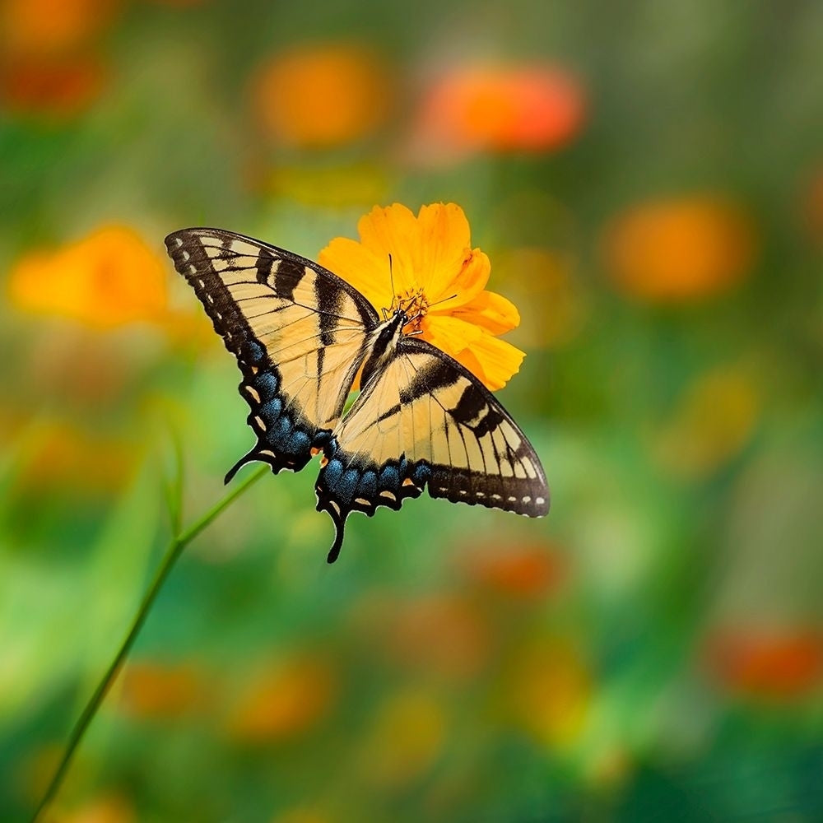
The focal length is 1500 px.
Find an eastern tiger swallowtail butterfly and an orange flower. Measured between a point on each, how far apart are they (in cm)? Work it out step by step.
Eastern tiger swallowtail butterfly: pixel (320, 374), depth ≈ 31.1 cm
Orange flower: pixel (432, 282), depth ≈ 32.4 cm
Offset in the image plane ≈ 3.1 cm
Depth offset = 32.4 - 31.1 = 1.3 cm
Straight-line distance = √(offset in the image plane² + depth offset²) = √(3.1² + 1.3²) = 3.4 cm
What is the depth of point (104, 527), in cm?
33.8
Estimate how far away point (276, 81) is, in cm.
34.4
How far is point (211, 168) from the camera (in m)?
0.34
